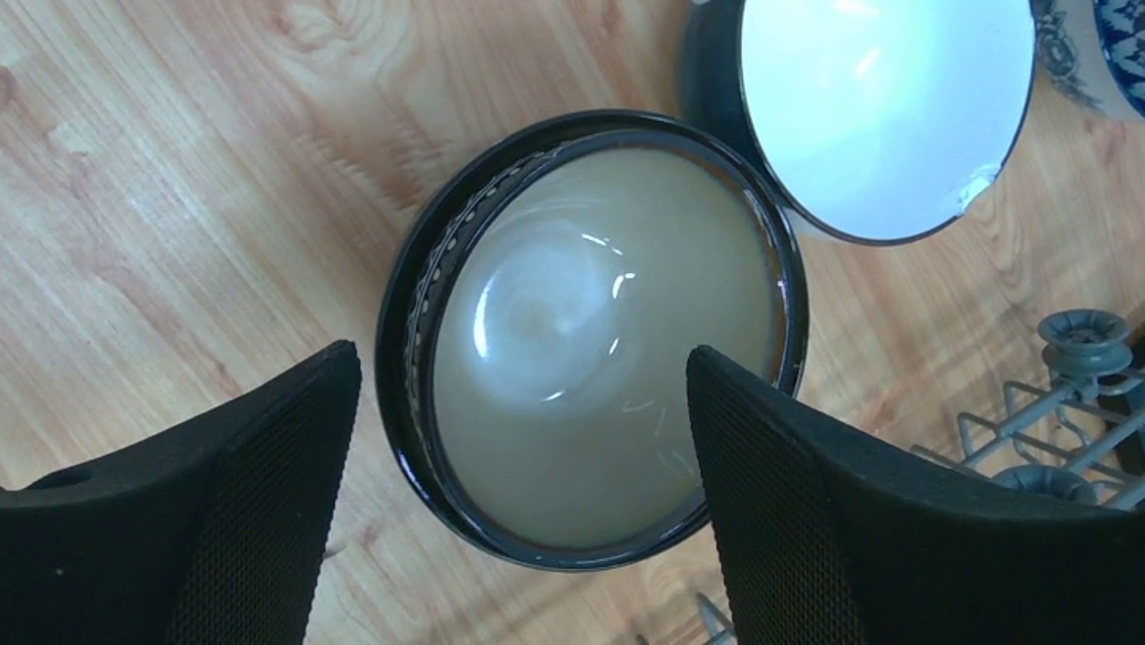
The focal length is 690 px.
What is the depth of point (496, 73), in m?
0.227
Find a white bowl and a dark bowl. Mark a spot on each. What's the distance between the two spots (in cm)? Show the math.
White bowl: pixel (858, 72), depth ≈ 25.0 cm
Dark bowl: pixel (466, 207), depth ≈ 15.2 cm
Difference in the image plane ≈ 14.8 cm
Depth difference = 25.0 - 15.2 = 9.8 cm
Distance = sqrt(difference in the image plane^2 + depth difference^2) = sqrt(14.8^2 + 9.8^2) = 17.8 cm
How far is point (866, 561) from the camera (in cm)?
7.1
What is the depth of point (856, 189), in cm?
24.3
